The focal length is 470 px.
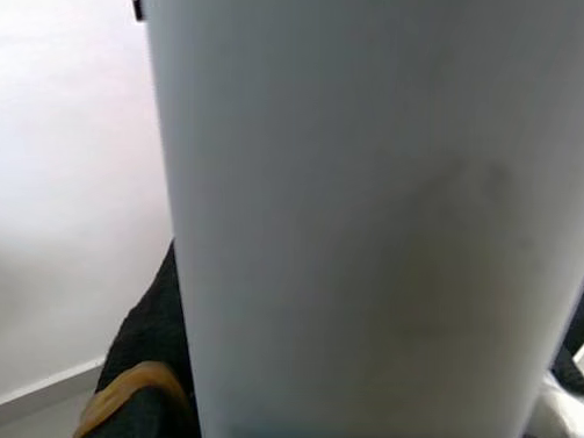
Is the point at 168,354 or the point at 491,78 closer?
the point at 491,78

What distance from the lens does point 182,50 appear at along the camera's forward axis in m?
0.051

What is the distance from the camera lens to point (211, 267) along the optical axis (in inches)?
2.42

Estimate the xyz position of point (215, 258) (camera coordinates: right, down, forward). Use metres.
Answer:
(-0.010, 0.005, 0.061)

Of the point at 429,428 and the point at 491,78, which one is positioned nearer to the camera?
the point at 491,78

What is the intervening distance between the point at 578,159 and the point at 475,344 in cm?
2.5

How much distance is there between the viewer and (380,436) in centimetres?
6.7

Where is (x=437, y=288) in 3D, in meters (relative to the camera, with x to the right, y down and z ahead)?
(0.017, 0.008, 0.056)

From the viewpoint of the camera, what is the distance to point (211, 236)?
0.195ft

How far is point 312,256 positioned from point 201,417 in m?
0.035

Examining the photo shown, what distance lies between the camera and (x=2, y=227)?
821 mm

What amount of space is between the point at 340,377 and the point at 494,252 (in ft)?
0.082

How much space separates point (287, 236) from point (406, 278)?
15mm

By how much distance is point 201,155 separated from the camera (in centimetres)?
5.5

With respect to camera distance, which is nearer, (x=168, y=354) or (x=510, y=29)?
(x=510, y=29)

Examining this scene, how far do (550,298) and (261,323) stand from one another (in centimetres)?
3.7

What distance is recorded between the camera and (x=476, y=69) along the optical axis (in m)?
0.045

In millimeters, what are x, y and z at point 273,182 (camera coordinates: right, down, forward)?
(-2, -4, 53)

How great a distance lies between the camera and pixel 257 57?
47mm

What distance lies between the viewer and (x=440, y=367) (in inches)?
2.44
